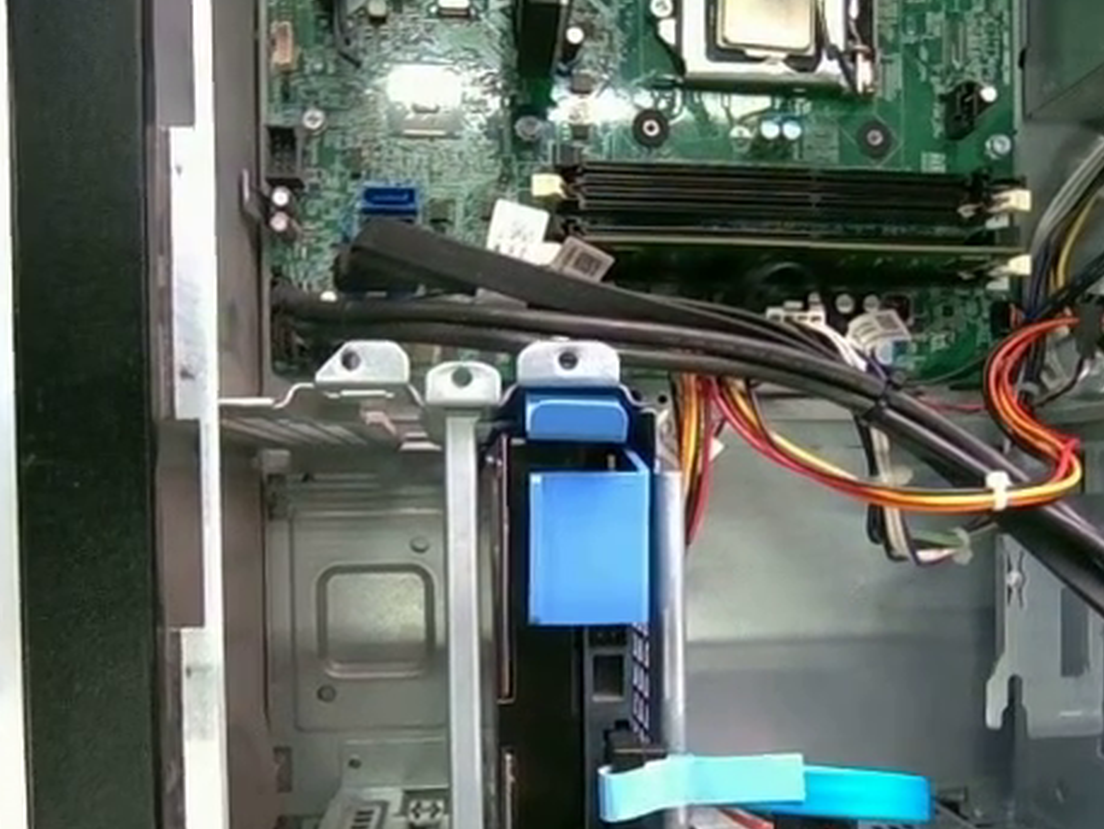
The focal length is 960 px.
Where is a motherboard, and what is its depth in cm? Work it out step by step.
Pixel: (767, 119)
Edges: (266, 151), (1013, 151)
Span in the image = 1013 - 266 = 747 px
Real span ≈ 24.3 cm
Distance = focal length · real span / span in the image = 960 · 24.3 / 747 = 31.2 cm
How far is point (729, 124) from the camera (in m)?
0.308
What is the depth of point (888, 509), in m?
0.268
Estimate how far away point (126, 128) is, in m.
0.138
